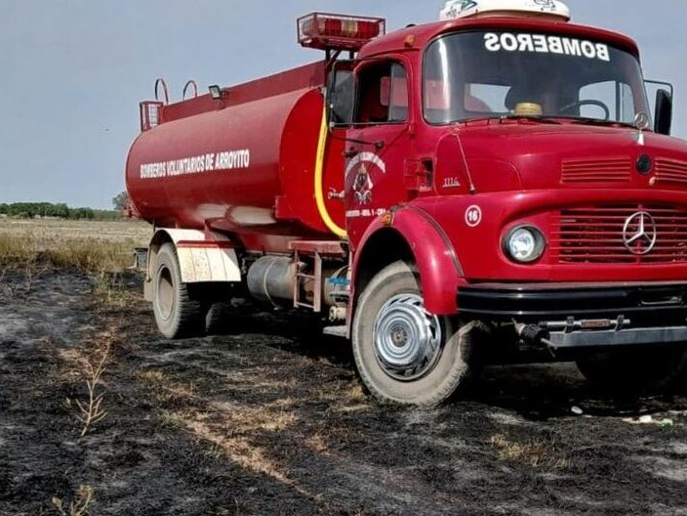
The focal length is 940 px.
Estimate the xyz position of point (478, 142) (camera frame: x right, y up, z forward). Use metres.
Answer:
(0.91, 0.78, 6.29)

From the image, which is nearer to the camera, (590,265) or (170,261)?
(590,265)

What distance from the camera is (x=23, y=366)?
8.23m

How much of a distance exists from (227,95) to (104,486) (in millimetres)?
6558

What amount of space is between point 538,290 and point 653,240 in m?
1.10

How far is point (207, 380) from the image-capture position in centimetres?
790

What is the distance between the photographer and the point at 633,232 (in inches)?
242

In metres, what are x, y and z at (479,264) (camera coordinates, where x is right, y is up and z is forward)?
(0.88, -0.04, 6.06)

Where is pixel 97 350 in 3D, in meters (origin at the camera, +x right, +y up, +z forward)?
(-2.44, -0.91, 9.31)

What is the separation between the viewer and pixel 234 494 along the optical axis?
4.63m

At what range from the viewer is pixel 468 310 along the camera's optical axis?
5.88m

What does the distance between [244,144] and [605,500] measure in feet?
18.3

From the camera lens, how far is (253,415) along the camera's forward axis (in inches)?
256

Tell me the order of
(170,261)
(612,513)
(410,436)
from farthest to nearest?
1. (170,261)
2. (410,436)
3. (612,513)

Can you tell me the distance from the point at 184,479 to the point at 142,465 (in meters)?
0.38

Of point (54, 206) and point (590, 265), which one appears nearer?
point (590, 265)

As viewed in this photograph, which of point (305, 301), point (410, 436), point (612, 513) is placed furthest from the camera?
point (305, 301)

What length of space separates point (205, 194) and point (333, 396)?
3.78 meters

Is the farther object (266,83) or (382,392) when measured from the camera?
(266,83)

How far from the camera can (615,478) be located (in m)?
5.03

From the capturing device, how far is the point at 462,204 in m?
6.23

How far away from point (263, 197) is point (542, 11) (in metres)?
3.13

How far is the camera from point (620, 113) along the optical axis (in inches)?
278
